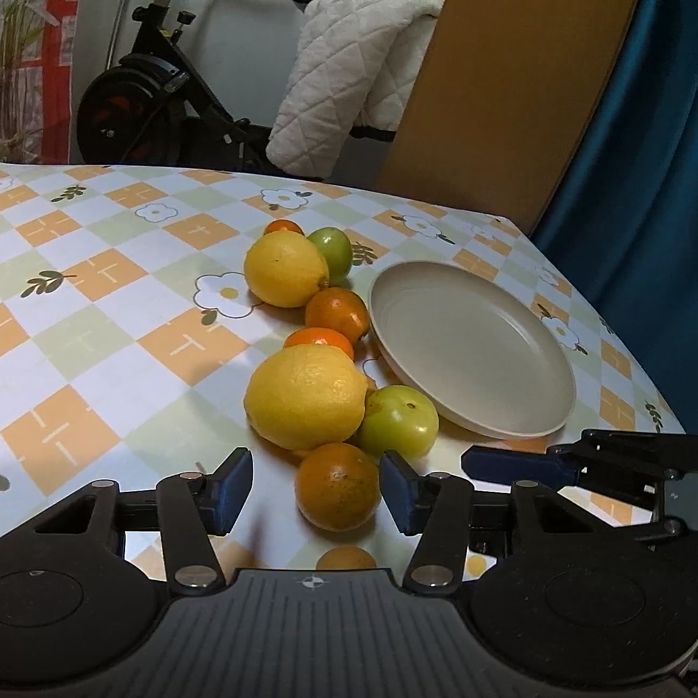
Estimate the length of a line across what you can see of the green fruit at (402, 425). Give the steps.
Actual size ≈ 4.2 cm
Edge pixels: (364, 413), (437, 436)
Size in the image = √((437 − 364)² + (436 − 413)²) = 77 px
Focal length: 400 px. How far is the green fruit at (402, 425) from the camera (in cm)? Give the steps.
Depth = focal length × actual size ÷ size in the image = 400 × 4.2 ÷ 77 = 21.8 cm
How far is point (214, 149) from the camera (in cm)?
103.4
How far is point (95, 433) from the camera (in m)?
0.198
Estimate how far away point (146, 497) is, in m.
0.097
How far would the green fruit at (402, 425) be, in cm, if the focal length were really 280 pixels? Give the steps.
Depth = focal length × actual size ÷ size in the image = 280 × 4.2 ÷ 77 = 15.3 cm
